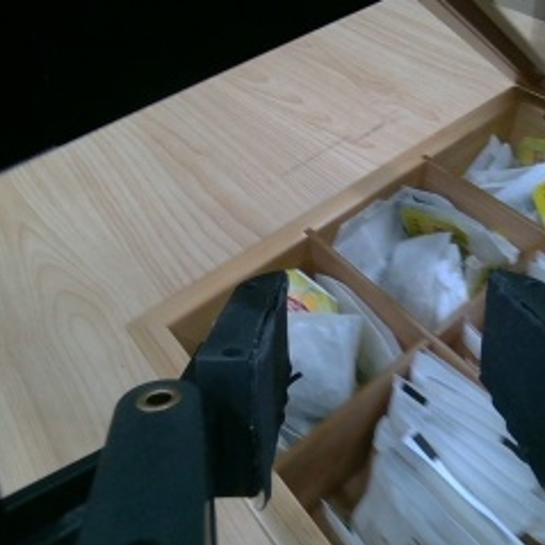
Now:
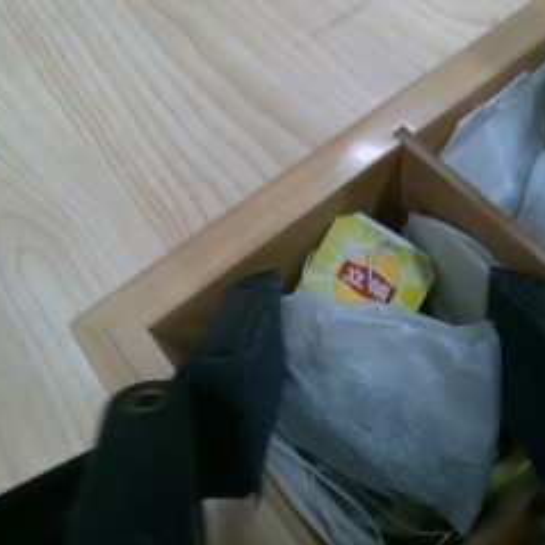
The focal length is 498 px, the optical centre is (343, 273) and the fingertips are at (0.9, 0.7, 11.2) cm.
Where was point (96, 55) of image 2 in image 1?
[132, 189]
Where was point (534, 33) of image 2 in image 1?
[387, 179]
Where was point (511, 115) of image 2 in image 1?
[378, 222]
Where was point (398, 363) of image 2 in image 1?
[299, 344]
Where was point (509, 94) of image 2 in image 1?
[370, 211]
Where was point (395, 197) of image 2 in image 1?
[310, 265]
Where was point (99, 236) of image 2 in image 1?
[126, 304]
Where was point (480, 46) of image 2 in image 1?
[358, 185]
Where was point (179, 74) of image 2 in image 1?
[187, 200]
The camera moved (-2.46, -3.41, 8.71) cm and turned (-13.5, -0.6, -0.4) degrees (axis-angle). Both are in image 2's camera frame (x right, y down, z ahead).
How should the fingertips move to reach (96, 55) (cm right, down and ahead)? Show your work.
Match in image 1: (132, 189)
Lens distortion: small
With the camera's turn undone = (132, 189) rotated by (13.5, 0.6, 0.4) degrees = (124, 60)
Parallax in x = 124 - 96 = 28 px
Pixels from centre = 124 - 343 = -219 px
Depth = (focal length · move right - pixels from centre · move ahead) / parallax = (498 · (-2.46) - (-219) · 8.71) / 28 = (-1225.08 - (-1907.49)) / 28 = 682.41 / 28 = 24.4 cm
Right of the camera ≈ -12.3 cm
Down from the camera ≈ -10.7 cm
Offset = (right, down, depth) - fingertips = (-12.3, -10.7, 24.4) - (0.9, 0.7, 11.2) = (-13.2, -11.4, 13.2) cm
If I closed now, would that point be between the fingertips? no
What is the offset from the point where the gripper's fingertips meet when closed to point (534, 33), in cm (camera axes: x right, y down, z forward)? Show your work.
Match in image 1: (387, 179)
Lens distortion: small
With the camera's turn undone = (387, 179) rotated by (13.5, 0.6, 0.4) degrees = (397, 49)
Parallax in x = 397 - 534 = -137 px
Pixels from centre = 397 - 343 = 54 px
Depth = (focal length · move right - pixels from centre · move ahead) / parallax = (498 · (-2.46) - 54 · 8.71) / (-137) = (-1225.08 - 470.34) / (-137) = -1695.42 / (-137) = 12.4 cm
Right of the camera = (x - centre x) · depth / focal length = (534 - 343) · 12.4 / 498 = 4.8 cm
Down from the camera = (y - centre y) · depth / focal length = (33 - 273) · 12.4 / 498 = -6.0 cm
Offset = (right, down, depth) - fingertips = (4.8, -6.0, 12.4) - (0.9, 0.7, 11.2) = (3.9, -6.7, 1.2) cm
If I closed now, would that point be between the fingertips? no
